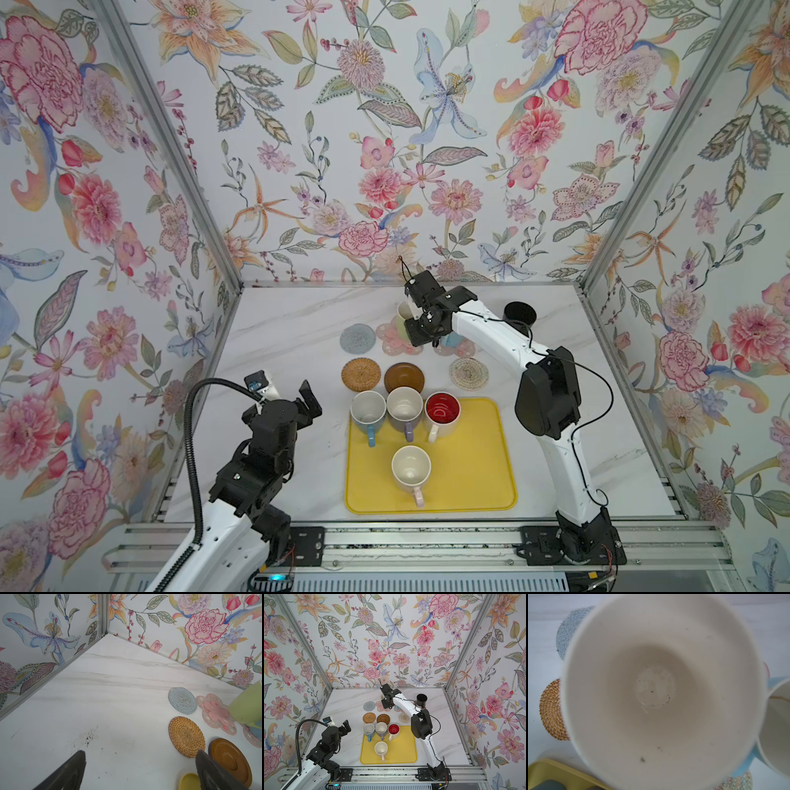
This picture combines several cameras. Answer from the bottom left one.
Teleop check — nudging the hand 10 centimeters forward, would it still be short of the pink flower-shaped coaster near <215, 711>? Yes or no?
yes
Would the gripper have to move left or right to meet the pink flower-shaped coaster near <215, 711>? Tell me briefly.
From what I can see, right.
